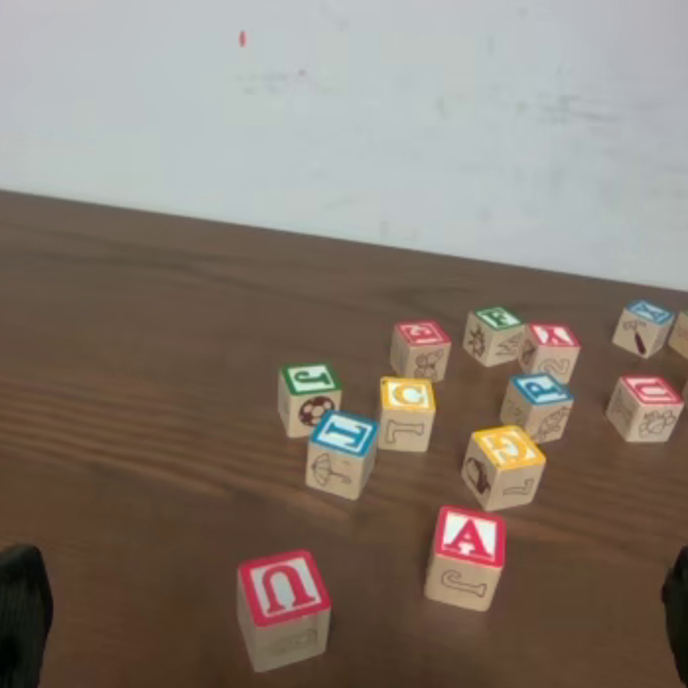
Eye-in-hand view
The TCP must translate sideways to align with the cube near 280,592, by 0.027 meters left.
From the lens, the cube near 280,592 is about 0.248 meters away.
